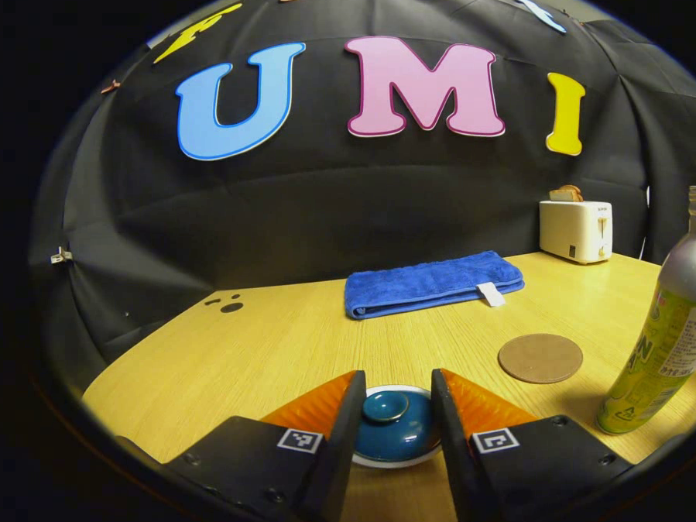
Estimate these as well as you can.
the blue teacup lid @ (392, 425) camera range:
10.0 centimeters
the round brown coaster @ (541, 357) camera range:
17.8 centimeters
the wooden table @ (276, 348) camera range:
32.8 centimeters
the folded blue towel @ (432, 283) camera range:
43.1 centimeters
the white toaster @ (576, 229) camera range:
38.4 centimeters
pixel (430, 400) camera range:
11.8 centimeters
